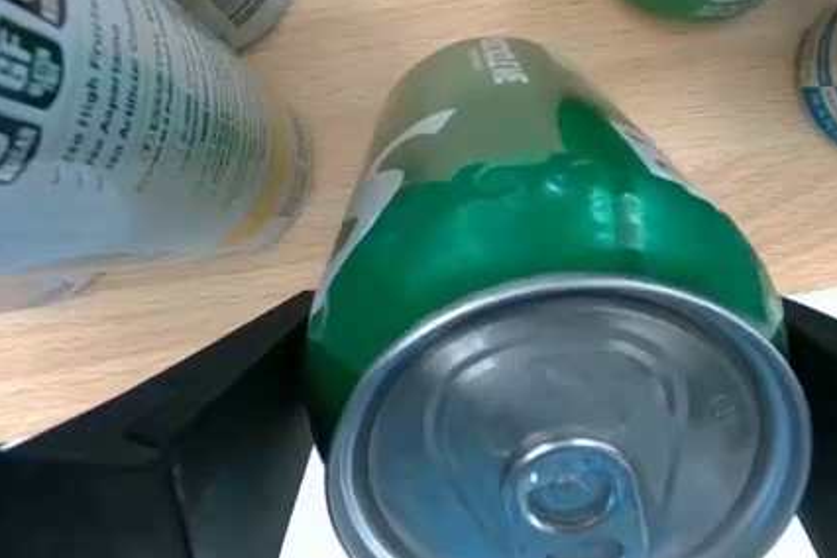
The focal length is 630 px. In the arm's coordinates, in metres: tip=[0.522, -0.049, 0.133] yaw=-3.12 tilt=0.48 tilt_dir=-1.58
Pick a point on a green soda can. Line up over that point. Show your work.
Green soda can: pixel (557, 397)
Where the gripper would land: (521, 326)
Error right in the picture ≈ 0.000 m
Error up in the picture ≈ -0.006 m
Picture right, in the arm's axes = (cos(yaw), sin(yaw)) = (cos(-3.12), sin(-3.12)) = (-1.000, -0.022)
Picture up, in the arm's axes = (-sin(yaw), cos(yaw)) = (0.022, -1.000)
Move = error right × picture right + error up × picture up = 0.000 × (-1.000, -0.022) + (-0.006) × (0.022, -1.000) = (0.000, 0.006) m
Target = tip + move = (0.522, -0.049) + (0.000, 0.006) = (0.522, -0.043) m
Distance to move = √(0.000² + 0.006²) = 0.006 m
Lined up before the move (within 0.02 m)? 0.006 < 0.02, so yes
